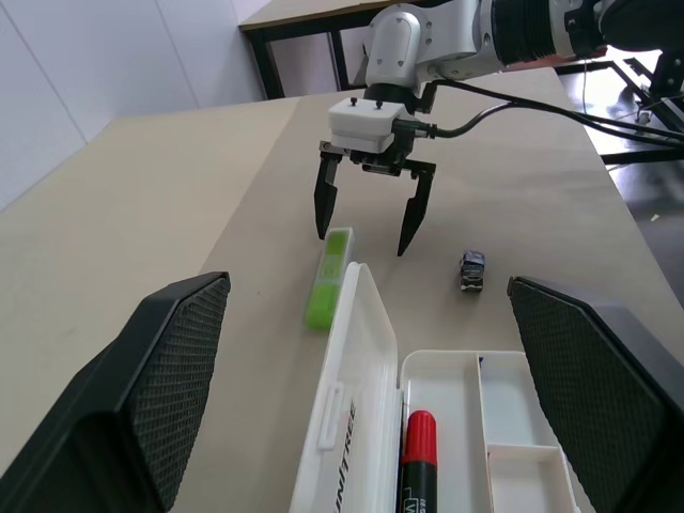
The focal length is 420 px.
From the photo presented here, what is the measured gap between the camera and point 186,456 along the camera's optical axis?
0.074 m

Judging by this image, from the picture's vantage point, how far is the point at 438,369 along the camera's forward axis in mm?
250

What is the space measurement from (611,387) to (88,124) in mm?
829

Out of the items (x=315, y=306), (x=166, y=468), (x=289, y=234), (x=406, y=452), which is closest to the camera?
(x=166, y=468)

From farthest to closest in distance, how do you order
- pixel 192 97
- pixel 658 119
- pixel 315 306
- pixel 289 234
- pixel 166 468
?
pixel 658 119
pixel 192 97
pixel 289 234
pixel 315 306
pixel 166 468

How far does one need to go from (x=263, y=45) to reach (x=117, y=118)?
0.622m

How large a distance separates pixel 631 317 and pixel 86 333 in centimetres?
38.0

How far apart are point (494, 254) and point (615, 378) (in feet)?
0.873

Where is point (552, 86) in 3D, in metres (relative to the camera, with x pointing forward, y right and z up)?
(0.507, 0.255, 0.211)

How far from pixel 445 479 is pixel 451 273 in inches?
5.83

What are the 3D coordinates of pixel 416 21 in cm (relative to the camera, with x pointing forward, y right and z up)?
(30.2, 5.3, 17.2)

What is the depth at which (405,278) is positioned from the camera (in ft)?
1.043

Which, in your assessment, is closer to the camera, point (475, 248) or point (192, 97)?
point (475, 248)

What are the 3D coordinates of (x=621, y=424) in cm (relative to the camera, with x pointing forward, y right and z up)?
(6.3, 4.2, -2.5)

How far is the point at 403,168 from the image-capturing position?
12.22 inches

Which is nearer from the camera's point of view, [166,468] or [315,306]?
[166,468]

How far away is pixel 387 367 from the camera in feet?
0.799

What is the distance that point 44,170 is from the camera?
2.068 ft

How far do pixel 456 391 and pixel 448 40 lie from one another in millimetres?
237

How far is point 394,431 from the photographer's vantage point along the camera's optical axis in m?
0.218

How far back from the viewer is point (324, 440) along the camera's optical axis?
132 millimetres

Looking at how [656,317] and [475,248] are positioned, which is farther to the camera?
[475,248]

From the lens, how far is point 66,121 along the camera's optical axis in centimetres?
66.3
